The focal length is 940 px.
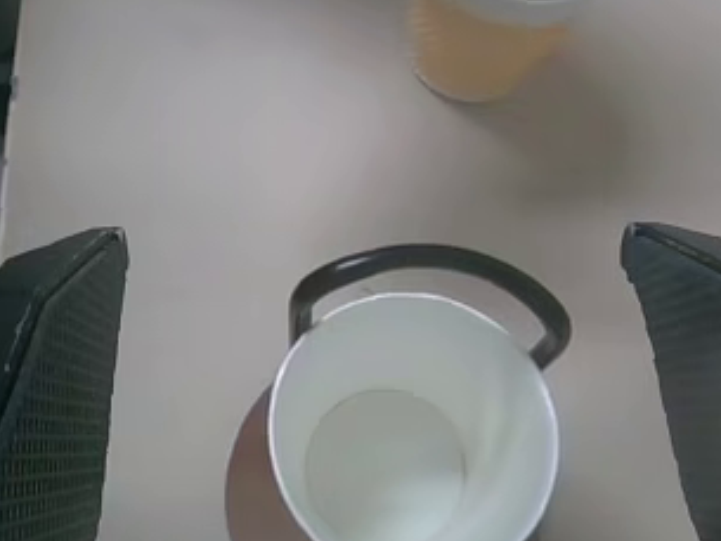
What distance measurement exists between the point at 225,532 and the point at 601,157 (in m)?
0.198

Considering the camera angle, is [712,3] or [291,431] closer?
[291,431]

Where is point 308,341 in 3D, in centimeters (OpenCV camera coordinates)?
(-1.4, 1.8, 25.0)

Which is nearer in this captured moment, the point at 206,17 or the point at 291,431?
the point at 291,431

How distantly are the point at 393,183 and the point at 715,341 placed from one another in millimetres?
278

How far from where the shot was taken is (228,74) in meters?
0.373

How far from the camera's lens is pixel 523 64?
345 mm

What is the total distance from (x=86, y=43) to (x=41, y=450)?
332mm

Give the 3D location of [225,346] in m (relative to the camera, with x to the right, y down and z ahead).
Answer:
(-0.049, 0.027, 0.339)

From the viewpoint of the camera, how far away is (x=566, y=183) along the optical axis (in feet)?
1.199

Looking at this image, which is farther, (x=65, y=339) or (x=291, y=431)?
(x=291, y=431)

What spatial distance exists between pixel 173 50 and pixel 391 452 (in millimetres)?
181

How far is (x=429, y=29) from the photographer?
1.099ft

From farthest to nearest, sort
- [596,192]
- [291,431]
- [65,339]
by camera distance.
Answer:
[596,192]
[291,431]
[65,339]

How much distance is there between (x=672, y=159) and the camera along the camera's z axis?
1.217 feet

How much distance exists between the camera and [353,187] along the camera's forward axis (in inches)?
14.22

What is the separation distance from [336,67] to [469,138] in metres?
0.061

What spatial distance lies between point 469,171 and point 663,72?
9.3 cm

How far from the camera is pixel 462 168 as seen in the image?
365 millimetres

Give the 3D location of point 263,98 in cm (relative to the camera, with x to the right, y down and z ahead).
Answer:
(-3.9, -7.0, 37.1)

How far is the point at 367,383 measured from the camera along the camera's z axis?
1.062 ft

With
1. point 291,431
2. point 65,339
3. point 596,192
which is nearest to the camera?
point 65,339

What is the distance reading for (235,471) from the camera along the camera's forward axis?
323 mm
